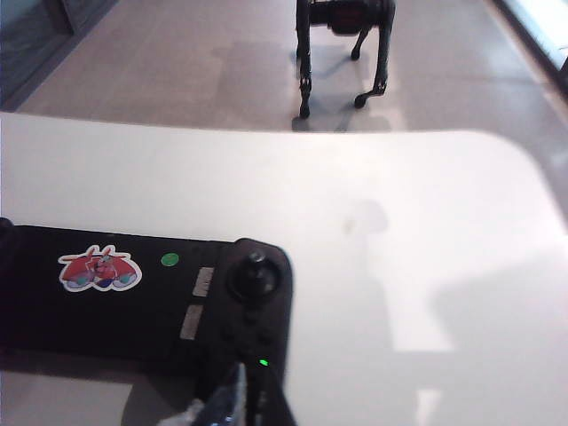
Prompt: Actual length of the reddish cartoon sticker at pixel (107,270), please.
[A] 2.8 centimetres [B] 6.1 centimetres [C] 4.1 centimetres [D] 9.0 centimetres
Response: C

